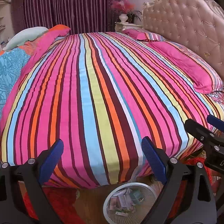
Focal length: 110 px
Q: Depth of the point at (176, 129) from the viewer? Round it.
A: About 28 cm from the camera.
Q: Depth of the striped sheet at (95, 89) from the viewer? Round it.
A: About 36 cm from the camera.
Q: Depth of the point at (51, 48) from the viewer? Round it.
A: About 68 cm from the camera.
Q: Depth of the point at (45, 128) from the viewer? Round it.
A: About 25 cm from the camera.
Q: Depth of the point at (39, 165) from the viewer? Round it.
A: About 6 cm from the camera.
